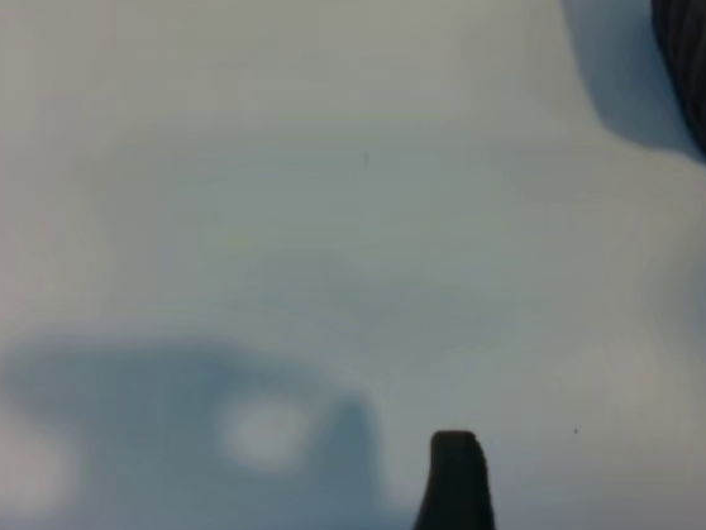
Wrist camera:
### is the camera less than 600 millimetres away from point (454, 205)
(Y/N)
Y

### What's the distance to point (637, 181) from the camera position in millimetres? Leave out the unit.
276

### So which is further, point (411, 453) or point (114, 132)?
point (114, 132)

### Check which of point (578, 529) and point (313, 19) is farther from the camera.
point (313, 19)

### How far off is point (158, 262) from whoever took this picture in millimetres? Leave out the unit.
258

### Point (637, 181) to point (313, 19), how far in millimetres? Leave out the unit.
169

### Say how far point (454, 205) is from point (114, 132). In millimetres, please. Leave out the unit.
150

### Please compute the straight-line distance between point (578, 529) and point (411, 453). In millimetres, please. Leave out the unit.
59

